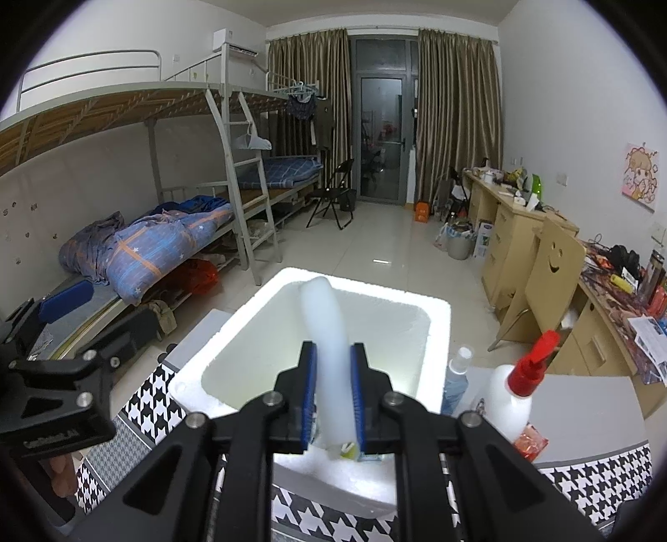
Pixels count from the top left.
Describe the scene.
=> A gripper holds a white, elongated object over an open white foam box on a table, with bottles standing nearby. Behind it is a dormitory-style room with bunk beds along the left wall and wooden desks along the right. Long curtains hang on either side of a glass door at the back.
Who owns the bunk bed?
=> Can't tell from the photo.
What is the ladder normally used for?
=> Climbing to the upper bunk.
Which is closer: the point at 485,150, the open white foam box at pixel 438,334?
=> The open white foam box at pixel 438,334
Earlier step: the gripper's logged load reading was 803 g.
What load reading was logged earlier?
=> 803 g
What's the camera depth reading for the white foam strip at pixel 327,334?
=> 0.13 metres
